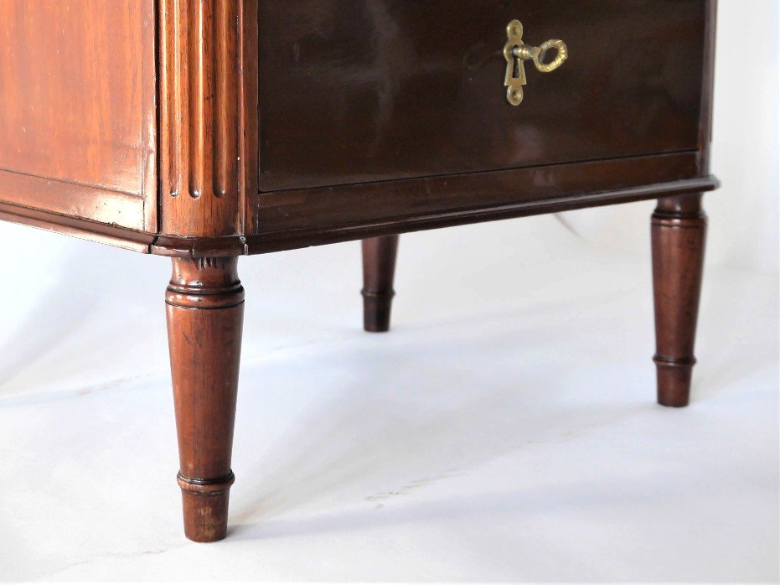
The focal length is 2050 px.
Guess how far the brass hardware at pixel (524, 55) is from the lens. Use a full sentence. From the look of it, the brass hardware at pixel (524, 55) is 1.24 meters from the camera.
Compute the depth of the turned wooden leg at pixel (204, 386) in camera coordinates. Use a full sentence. The turned wooden leg at pixel (204, 386) lies at roughly 1.15 meters from the camera.
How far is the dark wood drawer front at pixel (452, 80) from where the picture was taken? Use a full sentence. Relative to the camera, the dark wood drawer front at pixel (452, 80) sits at a depth of 1.21 meters.
